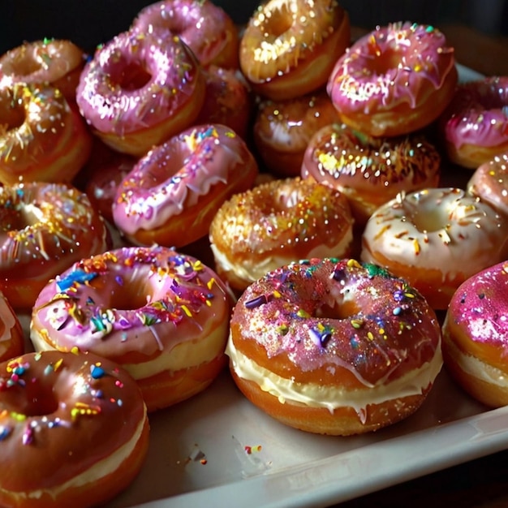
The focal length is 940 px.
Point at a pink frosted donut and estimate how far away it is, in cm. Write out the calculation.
Pixel: (140, 318)
Edges: (40, 294), (225, 339)
Span in pixels = √((225 - 40)² + (339 - 294)²) = 190 px
Physical span ≈ 8.6 cm
Depth = focal length · physical span / span in pixels = 940 · 8.6 / 190 = 42.5 cm
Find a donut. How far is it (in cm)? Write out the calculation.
Pixel: (333, 346)
Edges: (230, 334), (441, 357)
Span in pixels = √((441 - 230)² + (357 - 334)²) = 212 px
Physical span ≈ 8.9 cm
Depth = focal length · physical span / span in pixels = 940 · 8.9 / 212 = 39.5 cm
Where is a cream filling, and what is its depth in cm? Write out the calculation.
Pixel: (334, 393)
Edges: (237, 375), (425, 388)
Span in pixels = √((425 - 237)² + (388 - 375)²) = 188 px
Physical span ≈ 7.8 cm
Depth = focal length · physical span / span in pixels = 940 · 7.8 / 188 = 39.0 cm
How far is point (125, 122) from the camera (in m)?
0.527
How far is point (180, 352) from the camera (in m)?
0.415
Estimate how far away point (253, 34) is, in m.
0.566
